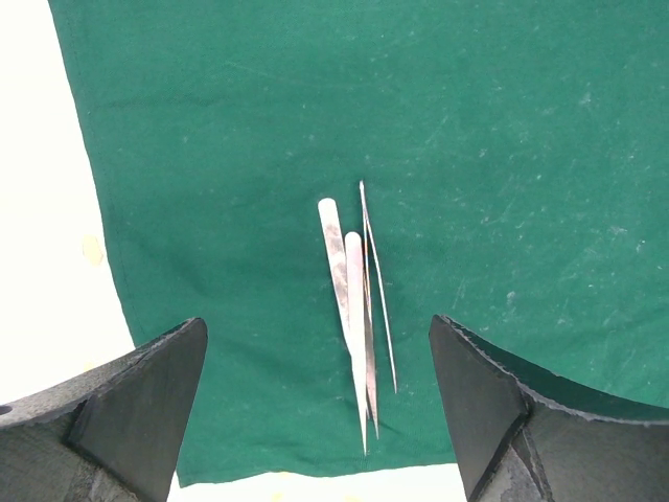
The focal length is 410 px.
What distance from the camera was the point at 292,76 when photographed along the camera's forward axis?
21.2 centimetres

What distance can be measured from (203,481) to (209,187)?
7.68 inches

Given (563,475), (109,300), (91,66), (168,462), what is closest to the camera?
(563,475)

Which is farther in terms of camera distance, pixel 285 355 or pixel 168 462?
pixel 285 355

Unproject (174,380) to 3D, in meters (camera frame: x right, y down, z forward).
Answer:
(-0.048, 0.036, 0.117)

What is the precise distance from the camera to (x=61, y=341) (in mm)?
247

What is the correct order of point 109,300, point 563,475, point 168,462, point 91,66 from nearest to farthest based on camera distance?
1. point 563,475
2. point 168,462
3. point 91,66
4. point 109,300

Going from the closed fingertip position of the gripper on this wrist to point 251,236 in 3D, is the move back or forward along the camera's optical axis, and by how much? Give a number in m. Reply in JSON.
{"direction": "forward", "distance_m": 0.083}

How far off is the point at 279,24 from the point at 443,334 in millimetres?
174

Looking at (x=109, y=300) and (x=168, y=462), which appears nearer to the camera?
(x=168, y=462)

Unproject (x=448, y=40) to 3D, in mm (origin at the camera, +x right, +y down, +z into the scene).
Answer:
(56, -111, 210)

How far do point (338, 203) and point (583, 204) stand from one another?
0.462 ft

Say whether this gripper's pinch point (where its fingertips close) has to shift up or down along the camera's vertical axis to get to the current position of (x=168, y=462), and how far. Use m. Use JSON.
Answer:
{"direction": "down", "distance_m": 0.034}

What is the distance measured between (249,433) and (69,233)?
16.2cm

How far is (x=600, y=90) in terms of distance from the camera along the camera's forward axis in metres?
0.217

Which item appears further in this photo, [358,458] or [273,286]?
[358,458]

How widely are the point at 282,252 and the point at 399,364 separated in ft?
0.326

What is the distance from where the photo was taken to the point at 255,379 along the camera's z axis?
0.251 m

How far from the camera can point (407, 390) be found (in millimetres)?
255

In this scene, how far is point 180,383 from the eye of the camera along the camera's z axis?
0.399 feet

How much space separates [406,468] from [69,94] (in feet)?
0.987

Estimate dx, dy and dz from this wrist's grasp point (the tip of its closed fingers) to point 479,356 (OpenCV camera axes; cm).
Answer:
(4.3, 0.1, -4.6)

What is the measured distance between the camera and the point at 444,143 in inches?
8.74

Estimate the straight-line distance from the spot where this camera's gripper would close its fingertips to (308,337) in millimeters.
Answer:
102

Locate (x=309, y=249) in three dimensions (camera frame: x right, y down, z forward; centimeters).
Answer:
(-1.8, -0.3, 23.4)

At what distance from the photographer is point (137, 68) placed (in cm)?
21.0

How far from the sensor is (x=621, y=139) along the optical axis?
0.224 meters
